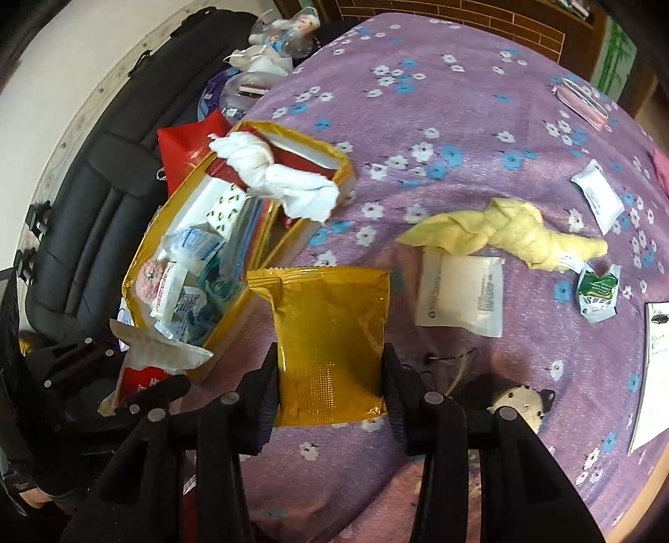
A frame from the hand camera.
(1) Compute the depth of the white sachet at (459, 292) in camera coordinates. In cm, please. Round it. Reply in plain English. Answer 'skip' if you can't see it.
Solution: Close to 20 centimeters.
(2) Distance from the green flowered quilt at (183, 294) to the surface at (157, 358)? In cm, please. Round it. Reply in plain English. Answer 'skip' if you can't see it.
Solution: skip
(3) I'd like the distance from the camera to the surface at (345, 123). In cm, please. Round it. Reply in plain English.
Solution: It's about 28 centimeters away.
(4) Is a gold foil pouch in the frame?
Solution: yes
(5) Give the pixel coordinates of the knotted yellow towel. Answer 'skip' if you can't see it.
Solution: (510, 234)
